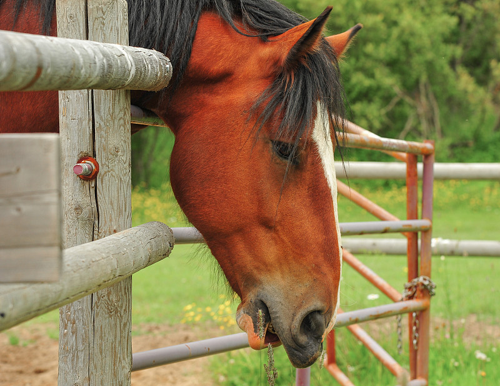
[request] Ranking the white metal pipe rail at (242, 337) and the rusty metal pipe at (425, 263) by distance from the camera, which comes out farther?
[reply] The more distant is the rusty metal pipe.
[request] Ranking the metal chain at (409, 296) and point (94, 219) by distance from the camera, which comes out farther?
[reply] The more distant is the metal chain at (409, 296).
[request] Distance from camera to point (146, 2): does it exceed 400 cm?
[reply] No
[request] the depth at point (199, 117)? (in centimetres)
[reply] I'd estimate 194 cm.
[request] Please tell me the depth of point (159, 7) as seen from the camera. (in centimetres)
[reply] Depth: 195 cm.
